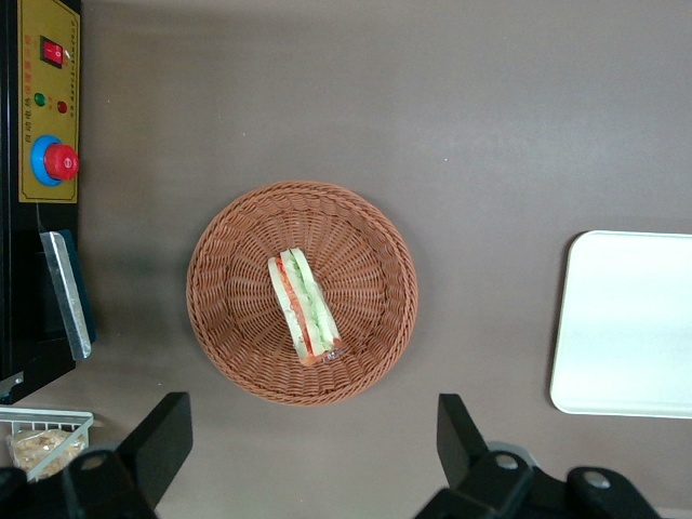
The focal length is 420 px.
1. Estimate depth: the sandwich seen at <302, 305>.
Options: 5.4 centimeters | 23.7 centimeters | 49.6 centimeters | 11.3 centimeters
49.6 centimeters
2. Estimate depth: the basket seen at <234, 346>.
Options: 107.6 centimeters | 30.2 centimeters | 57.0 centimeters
57.0 centimeters
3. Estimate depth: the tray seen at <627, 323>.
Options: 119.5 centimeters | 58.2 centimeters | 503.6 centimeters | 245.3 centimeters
58.2 centimeters
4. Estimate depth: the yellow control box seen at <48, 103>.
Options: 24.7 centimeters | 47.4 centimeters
47.4 centimeters
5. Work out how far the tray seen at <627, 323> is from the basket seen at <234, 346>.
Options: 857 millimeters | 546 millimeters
546 millimeters
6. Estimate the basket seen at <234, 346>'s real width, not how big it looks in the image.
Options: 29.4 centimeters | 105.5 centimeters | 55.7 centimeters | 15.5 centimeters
29.4 centimeters
